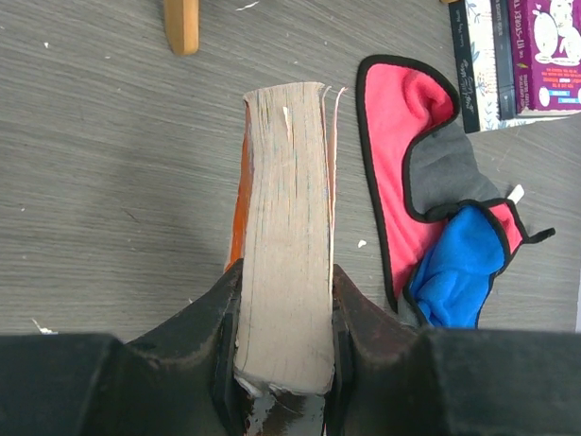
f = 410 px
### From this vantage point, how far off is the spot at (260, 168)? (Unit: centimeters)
14.0

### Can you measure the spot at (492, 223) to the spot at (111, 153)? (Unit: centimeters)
39.0

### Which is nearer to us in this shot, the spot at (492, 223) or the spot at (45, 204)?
spot at (45, 204)

